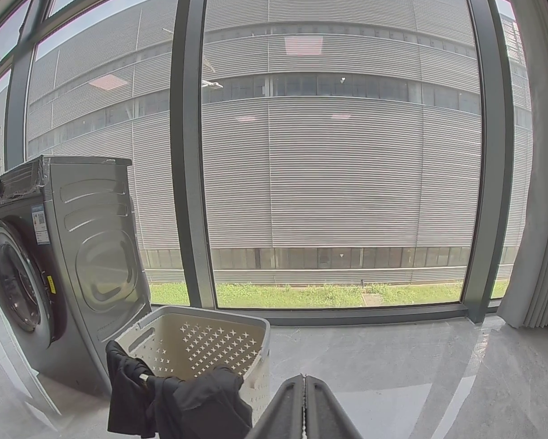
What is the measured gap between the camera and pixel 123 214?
0.816m

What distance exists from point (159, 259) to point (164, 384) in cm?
91.3

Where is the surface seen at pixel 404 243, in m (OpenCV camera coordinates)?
(0.652, 0.108, 1.057)

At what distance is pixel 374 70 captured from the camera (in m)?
0.938

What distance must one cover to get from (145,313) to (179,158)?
66.6 cm

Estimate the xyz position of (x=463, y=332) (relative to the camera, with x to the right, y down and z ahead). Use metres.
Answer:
(0.948, 0.540, 0.851)

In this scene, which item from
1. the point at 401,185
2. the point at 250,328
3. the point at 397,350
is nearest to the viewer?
the point at 250,328

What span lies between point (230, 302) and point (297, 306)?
0.362m

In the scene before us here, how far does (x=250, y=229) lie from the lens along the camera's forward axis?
113.2 centimetres

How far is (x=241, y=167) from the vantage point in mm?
1087

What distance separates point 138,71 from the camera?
1.055m

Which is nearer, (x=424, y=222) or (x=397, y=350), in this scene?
(x=397, y=350)

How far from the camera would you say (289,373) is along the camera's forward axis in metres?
0.768

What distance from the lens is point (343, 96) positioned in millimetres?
980

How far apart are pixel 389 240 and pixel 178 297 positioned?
1.170 m

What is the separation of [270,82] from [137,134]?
705 millimetres

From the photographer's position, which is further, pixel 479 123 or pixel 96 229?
pixel 479 123

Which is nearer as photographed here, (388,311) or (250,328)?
(250,328)

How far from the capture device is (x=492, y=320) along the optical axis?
888 mm

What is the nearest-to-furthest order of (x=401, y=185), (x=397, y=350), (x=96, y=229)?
(x=96, y=229) < (x=397, y=350) < (x=401, y=185)

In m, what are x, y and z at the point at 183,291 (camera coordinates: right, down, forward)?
(-0.503, 0.385, 1.213)

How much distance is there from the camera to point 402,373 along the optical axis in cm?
68.9

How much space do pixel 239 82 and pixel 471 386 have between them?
1585 mm
